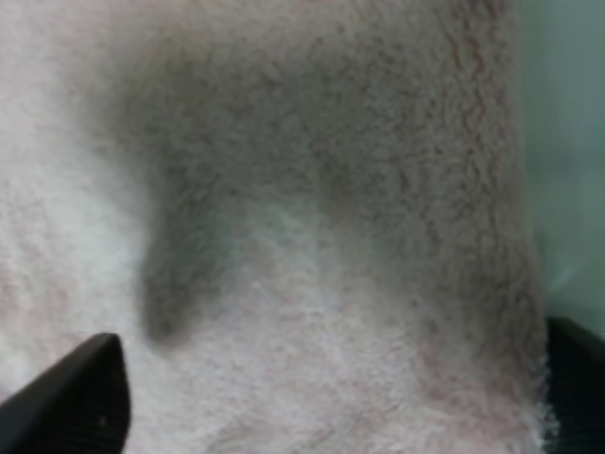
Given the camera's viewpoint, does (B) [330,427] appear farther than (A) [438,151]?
Yes

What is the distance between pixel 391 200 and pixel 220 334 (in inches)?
1.90

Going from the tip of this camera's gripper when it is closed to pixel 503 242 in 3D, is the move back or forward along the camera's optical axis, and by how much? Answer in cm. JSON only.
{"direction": "back", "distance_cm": 2.2}

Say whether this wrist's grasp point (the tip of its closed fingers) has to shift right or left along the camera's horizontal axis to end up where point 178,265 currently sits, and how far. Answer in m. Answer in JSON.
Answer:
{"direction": "left", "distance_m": 0.030}

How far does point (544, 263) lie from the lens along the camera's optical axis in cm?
10.2

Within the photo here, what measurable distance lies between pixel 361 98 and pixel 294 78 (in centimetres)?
1.2

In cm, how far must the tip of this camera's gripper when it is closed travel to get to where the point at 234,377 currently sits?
2.0

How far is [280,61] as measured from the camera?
0.327ft

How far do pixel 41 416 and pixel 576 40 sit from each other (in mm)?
106

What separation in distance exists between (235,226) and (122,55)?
3.8cm

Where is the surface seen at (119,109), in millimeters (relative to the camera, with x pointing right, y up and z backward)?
(-36, 23, -111)

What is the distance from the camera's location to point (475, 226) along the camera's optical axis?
0.335ft

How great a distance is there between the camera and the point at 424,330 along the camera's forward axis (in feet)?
0.364

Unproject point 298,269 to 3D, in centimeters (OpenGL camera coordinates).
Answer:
(-0.2, -0.8, -11.3)

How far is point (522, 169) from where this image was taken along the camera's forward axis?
0.097 meters

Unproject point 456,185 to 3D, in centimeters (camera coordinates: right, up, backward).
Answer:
(2.6, 0.8, -10.0)

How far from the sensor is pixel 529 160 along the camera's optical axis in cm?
9.6

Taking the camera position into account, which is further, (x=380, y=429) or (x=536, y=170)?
(x=380, y=429)

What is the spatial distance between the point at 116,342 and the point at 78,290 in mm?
15

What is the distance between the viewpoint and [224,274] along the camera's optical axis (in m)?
0.118

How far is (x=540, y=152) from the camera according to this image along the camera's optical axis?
3.75 inches

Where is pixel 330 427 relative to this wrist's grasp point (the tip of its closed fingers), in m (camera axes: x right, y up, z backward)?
(0.002, -0.013, -0.002)

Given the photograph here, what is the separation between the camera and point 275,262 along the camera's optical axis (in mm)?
114

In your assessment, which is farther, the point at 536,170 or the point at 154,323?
the point at 154,323
